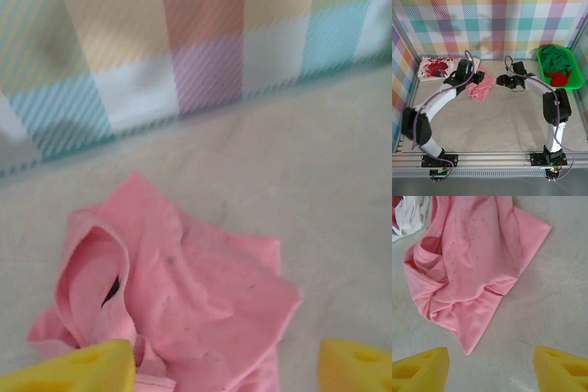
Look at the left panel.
if the hand moves 30 cm straight ahead, does it still fall short of the pink cloth at x=183, y=294
Return a boolean. -> False
